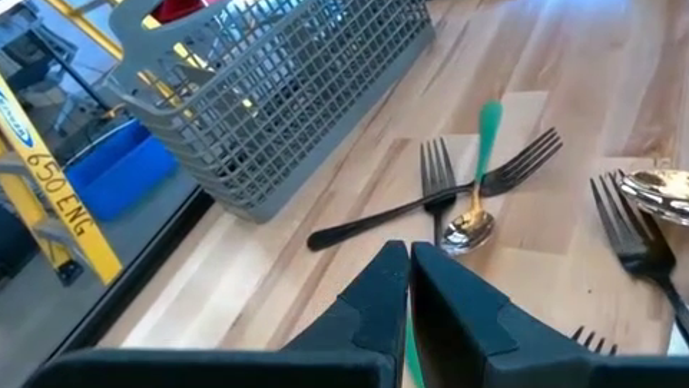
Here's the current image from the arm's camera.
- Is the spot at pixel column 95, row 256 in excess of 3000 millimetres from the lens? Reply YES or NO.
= NO
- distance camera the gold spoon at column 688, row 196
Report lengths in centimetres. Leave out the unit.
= 23.4
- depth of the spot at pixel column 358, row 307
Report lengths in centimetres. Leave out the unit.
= 7.3
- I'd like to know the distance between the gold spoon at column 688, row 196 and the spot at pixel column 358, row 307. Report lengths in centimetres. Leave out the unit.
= 24.1
